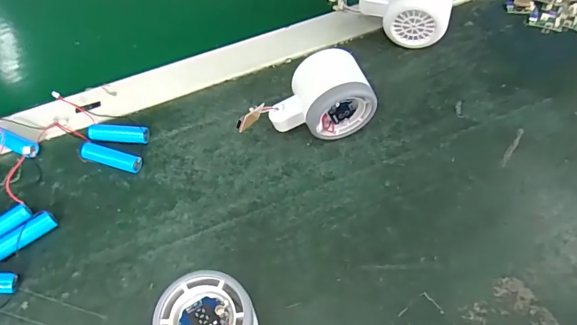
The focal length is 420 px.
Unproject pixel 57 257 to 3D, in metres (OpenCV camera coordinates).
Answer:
(-0.178, 0.074, 0.316)

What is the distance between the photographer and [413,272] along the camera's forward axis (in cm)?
30.5

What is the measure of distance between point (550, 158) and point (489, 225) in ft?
0.29

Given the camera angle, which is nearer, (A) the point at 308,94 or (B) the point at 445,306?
(B) the point at 445,306

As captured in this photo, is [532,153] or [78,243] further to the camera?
[532,153]

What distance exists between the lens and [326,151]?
363 mm

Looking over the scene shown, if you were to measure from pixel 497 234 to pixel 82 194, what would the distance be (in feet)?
1.09

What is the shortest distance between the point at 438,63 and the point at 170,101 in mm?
260

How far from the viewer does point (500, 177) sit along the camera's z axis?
34.6 centimetres

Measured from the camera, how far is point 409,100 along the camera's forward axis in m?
0.39

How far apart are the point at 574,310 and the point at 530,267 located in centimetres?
3.7

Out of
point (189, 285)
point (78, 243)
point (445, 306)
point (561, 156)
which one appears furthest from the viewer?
point (561, 156)

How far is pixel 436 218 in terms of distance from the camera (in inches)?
12.87

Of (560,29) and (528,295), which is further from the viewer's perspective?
(560,29)

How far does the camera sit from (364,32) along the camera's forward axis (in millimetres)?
434

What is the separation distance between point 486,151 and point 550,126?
0.06 m

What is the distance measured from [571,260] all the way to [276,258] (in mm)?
216

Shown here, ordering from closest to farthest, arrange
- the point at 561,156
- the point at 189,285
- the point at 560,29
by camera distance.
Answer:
the point at 189,285 < the point at 561,156 < the point at 560,29

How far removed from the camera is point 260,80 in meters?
0.41

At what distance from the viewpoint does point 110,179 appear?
35.1 centimetres

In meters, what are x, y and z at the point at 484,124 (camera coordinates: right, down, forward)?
(0.172, -0.033, 0.374)

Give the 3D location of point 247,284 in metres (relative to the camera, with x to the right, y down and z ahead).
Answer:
(-0.030, 0.090, 0.304)

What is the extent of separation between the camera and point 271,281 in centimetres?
30.6
